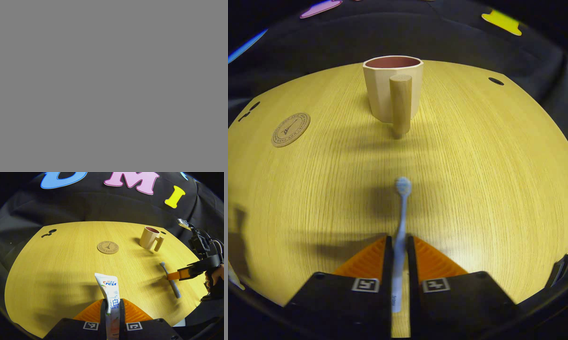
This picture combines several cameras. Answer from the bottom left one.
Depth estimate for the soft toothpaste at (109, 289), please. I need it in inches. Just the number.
5.1
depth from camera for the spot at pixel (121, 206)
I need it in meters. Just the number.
0.490
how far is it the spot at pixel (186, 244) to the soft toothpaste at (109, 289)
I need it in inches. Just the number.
41.8
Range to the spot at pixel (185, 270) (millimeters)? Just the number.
188
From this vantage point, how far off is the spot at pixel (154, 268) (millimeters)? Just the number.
313
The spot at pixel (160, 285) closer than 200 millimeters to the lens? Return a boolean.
False
